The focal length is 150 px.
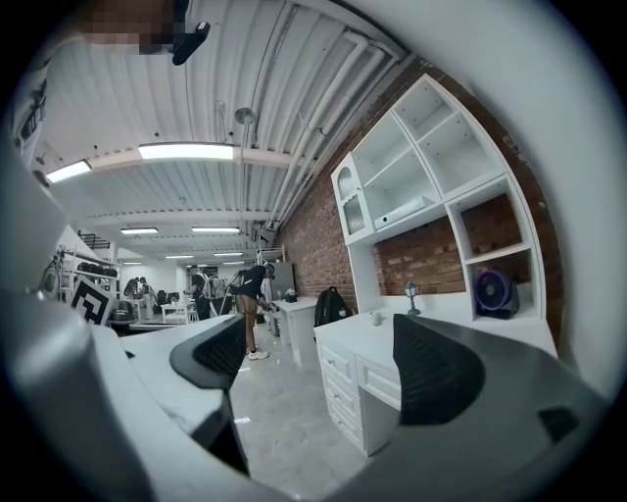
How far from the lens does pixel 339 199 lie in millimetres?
1167

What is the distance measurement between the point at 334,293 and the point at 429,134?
1.432 metres

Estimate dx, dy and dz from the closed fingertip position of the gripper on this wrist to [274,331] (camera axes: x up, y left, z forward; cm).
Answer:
(-175.9, 82.7, 270.8)

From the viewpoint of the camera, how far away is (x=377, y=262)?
123.6 centimetres

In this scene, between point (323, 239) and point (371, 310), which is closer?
point (371, 310)

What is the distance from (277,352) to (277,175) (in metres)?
3.027

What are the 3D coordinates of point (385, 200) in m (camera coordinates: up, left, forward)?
(0.316, -0.497, 0.966)

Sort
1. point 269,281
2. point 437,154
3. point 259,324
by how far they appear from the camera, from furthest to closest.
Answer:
point 259,324
point 269,281
point 437,154

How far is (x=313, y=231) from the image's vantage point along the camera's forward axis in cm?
241.9

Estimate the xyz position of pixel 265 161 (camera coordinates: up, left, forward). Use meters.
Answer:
(1.225, 0.707, 1.947)

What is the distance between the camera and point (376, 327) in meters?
0.688

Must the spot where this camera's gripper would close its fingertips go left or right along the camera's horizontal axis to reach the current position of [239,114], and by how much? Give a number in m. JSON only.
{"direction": "left", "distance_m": 0.682}

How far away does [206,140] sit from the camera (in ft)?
5.006

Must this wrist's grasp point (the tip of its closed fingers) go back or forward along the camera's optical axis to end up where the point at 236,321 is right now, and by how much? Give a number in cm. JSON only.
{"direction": "back", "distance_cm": 3.2}

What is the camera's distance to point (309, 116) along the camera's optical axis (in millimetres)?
1485

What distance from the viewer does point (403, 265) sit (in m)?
1.010

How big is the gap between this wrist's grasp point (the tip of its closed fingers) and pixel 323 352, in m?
0.841

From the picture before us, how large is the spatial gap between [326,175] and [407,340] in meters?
2.150

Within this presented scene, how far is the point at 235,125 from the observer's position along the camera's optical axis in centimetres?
143.2

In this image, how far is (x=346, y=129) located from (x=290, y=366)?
290.9cm

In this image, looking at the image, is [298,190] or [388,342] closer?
[388,342]

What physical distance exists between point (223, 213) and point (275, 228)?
144.8cm

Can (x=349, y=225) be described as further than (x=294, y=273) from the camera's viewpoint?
No

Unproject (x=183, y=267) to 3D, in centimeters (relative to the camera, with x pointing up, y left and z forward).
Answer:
(-68.5, 411.9, 378.2)

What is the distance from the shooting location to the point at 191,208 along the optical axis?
9.913 ft

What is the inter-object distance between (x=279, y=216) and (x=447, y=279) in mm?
3278

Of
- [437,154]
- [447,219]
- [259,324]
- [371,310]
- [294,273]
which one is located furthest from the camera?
[259,324]
